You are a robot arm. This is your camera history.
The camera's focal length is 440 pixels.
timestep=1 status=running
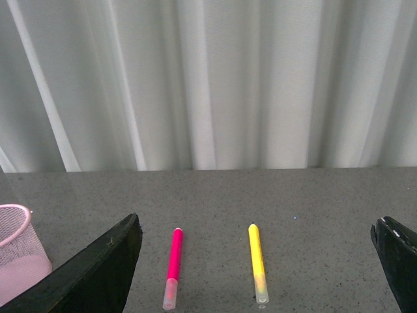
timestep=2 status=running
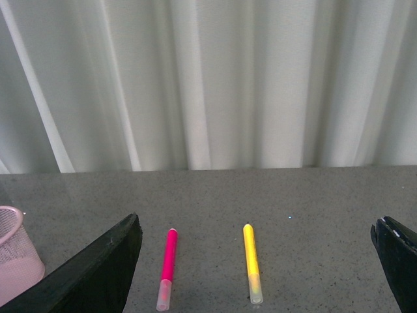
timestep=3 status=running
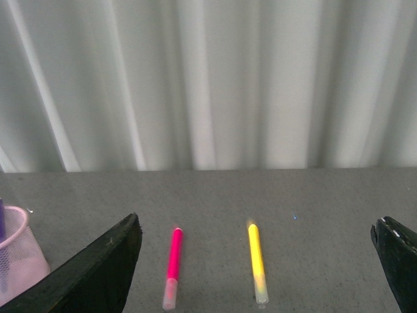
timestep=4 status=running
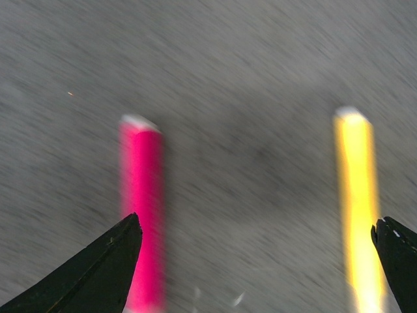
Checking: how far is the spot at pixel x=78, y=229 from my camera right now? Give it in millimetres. 244 mm
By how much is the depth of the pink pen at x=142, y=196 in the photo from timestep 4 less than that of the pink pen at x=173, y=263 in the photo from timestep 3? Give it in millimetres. 245 mm
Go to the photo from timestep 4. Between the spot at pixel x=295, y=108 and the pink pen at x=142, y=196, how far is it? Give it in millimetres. 101 mm
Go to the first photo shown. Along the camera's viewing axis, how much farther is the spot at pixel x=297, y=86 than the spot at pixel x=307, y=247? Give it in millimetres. 108 mm
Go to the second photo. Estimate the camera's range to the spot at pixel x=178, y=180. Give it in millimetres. 689 mm
